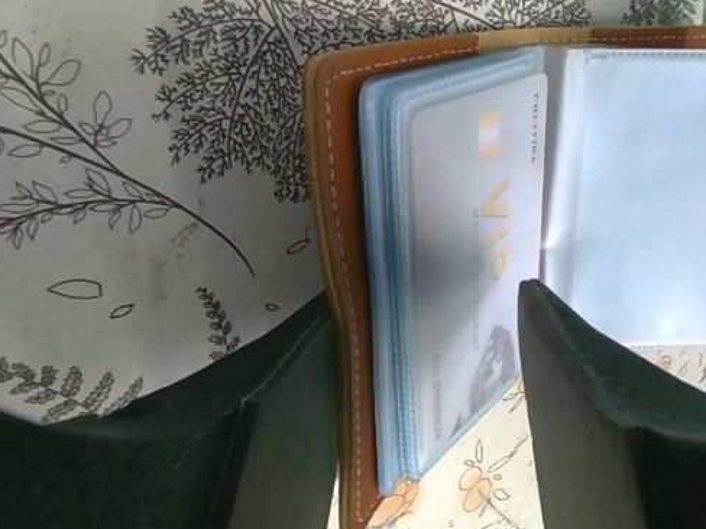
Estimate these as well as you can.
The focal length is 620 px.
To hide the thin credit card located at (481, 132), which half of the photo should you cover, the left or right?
Right

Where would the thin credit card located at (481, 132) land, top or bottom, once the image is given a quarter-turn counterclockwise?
Top

